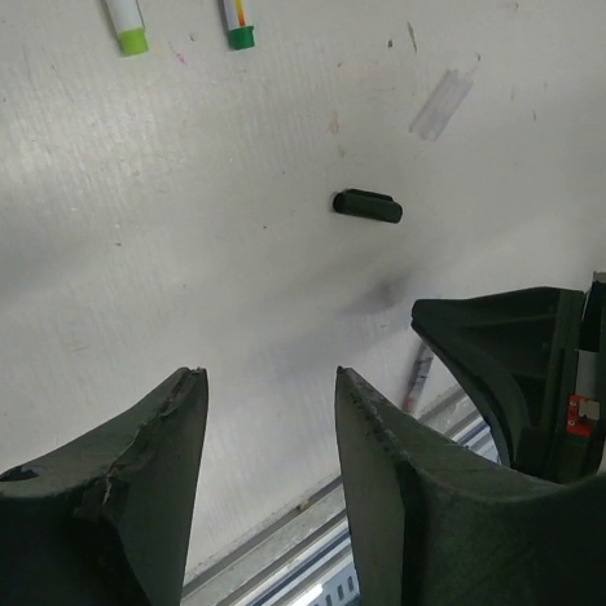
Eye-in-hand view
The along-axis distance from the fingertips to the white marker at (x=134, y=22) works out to 4.5 inches.
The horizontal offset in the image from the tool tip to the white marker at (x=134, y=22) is 2.0 inches left.
